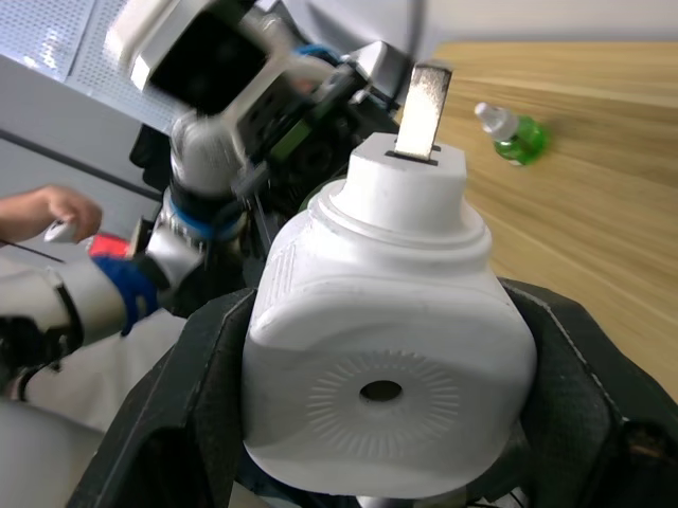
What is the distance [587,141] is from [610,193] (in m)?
0.064

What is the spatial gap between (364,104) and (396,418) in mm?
137

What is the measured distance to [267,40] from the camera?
16.7cm

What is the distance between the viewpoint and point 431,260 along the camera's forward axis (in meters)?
0.070

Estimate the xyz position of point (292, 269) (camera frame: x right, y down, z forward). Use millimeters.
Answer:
(-9, 3, 77)

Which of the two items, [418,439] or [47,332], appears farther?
[47,332]

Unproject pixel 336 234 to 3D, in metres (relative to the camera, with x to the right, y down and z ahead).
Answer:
(-0.001, -0.003, 0.075)

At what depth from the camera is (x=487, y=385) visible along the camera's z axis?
0.252 ft

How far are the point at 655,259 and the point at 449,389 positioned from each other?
0.297 m

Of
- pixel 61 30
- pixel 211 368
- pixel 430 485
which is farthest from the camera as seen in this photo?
pixel 61 30

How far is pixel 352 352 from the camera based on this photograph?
0.242 feet

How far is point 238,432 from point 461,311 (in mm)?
49

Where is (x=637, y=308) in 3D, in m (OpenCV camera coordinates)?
(0.211, 0.040, 0.289)

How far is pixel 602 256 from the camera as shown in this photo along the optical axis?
0.323 metres

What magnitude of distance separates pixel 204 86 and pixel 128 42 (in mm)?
30

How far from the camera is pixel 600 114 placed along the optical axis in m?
0.373

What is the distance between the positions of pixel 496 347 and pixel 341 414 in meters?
0.033

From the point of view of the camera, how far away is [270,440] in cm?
8.3

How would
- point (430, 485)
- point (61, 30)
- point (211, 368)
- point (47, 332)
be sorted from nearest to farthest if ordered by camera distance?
point (211, 368) → point (430, 485) → point (47, 332) → point (61, 30)

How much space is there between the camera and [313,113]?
174mm

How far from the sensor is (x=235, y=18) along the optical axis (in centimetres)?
15.5

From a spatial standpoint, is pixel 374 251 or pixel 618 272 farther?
pixel 618 272

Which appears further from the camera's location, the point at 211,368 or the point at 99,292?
the point at 99,292
